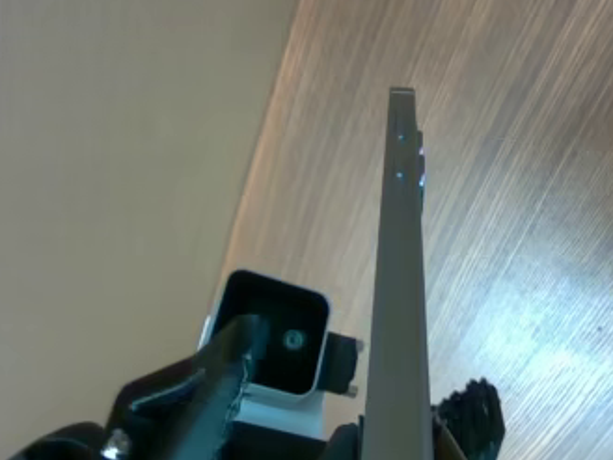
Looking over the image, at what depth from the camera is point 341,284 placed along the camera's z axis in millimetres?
557

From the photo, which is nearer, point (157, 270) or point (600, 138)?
point (600, 138)

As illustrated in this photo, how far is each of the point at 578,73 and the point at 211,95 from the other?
0.316 meters

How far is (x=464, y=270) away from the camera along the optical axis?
1.459 feet

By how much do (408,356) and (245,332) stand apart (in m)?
0.065

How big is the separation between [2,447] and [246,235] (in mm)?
338

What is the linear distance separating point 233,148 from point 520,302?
31.8 cm

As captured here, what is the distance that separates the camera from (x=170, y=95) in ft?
1.708

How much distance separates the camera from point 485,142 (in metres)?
0.411

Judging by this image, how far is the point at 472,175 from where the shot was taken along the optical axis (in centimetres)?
42.5

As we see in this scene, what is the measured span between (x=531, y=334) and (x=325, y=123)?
0.827 feet

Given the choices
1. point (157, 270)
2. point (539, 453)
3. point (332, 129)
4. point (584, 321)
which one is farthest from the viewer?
point (157, 270)

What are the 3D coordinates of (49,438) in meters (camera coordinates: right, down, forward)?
(-0.103, 0.085, 0.263)

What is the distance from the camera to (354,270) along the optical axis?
0.540 metres

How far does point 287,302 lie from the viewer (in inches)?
9.53

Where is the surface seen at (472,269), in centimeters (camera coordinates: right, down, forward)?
(12.4, 2.9, 44.0)

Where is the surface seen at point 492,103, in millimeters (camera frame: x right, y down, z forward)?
(128, -87, 400)

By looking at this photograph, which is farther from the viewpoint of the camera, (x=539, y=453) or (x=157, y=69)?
(x=157, y=69)

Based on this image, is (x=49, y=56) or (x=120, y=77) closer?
(x=49, y=56)

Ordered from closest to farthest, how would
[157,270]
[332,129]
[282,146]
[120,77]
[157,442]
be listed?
[157,442], [120,77], [332,129], [282,146], [157,270]

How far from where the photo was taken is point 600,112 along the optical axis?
1.126 ft

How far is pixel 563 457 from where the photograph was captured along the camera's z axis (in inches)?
16.01

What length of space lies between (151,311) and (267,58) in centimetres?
30.7
